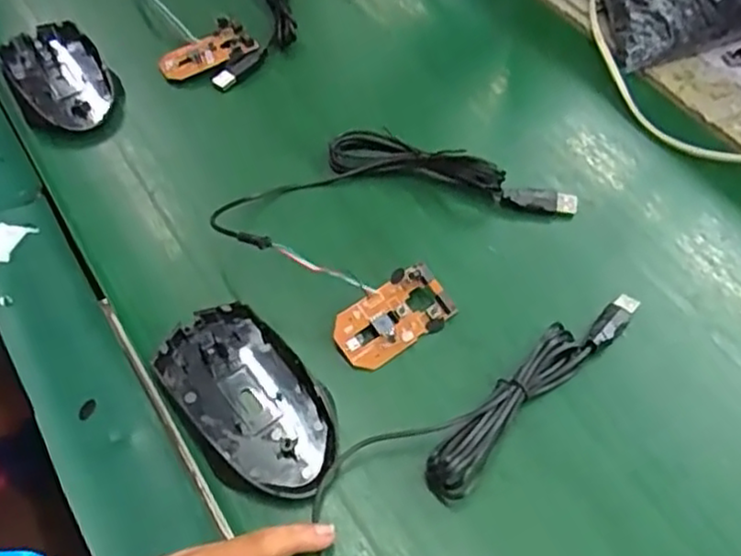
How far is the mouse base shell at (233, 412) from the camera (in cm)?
35.0
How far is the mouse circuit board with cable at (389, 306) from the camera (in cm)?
41.3
